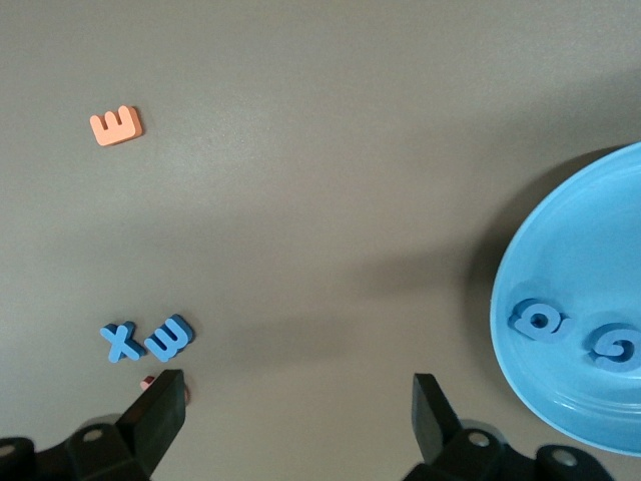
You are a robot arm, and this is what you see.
Relative to the jaws, the side-to-side position of the blue plate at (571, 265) is 6 inches right.
The camera is separated from the blue plate by 9 inches.
